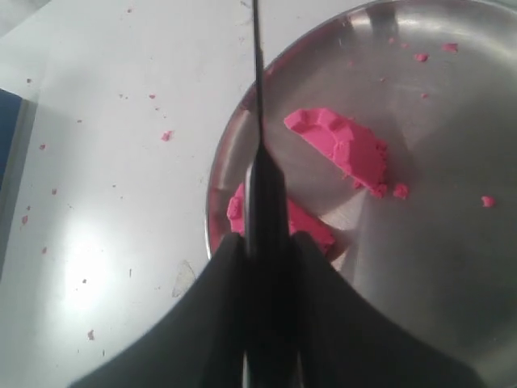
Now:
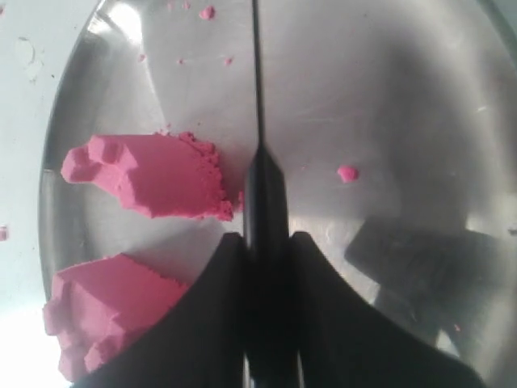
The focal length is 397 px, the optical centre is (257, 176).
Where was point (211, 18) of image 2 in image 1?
[422, 61]
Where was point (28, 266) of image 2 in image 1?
[187, 168]
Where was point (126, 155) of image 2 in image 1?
[346, 130]
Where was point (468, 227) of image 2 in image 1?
out of view
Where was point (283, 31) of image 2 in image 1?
[476, 95]
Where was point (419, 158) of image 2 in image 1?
out of view
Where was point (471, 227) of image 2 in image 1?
out of view
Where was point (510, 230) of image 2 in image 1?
out of view
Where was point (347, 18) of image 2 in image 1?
out of view
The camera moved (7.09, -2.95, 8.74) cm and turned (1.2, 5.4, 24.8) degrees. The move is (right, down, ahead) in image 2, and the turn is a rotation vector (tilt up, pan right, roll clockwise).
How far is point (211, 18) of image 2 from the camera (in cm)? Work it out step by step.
Same point in image 1: (422, 61)
Lens distortion: small
With the camera's turn undone = (422, 61) rotated by (-1.2, -5.4, -24.8) degrees = (321, 24)
Shift in x = 321 - 211 = 110 px
Pixels from centre = 321 - 257 = 64 px
Depth = (focal length * move right - pixels from centre * move ahead) / shift = (397 * 7.09 - 64 * 8.74) / 110 = (2814.73 - 559.36) / 110 = 2255.37 / 110 = 20.5 cm
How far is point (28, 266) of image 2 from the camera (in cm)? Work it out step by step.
Same point in image 1: (187, 168)
Lens distortion: small
With the camera's turn undone = (187, 168) rotated by (-1.2, -5.4, -24.8) degrees = (154, 215)
Shift in x = 154 - 28 = 126 px
Pixels from centre = 154 - 257 = -103 px
Depth = (focal length * move right - pixels from centre * move ahead) / shift = (397 * 7.09 - (-103) * 8.74) / 126 = (2814.73 - (-900.22)) / 126 = 3714.95 / 126 = 29.5 cm
